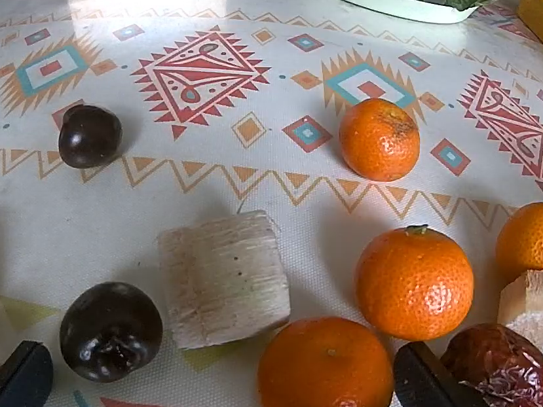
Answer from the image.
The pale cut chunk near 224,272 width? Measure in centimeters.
My estimate is 2.9 cm.
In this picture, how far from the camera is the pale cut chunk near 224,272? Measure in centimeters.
Close to 9.7 cm.
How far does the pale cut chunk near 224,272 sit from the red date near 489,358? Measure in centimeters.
Looks like 7.6 cm.
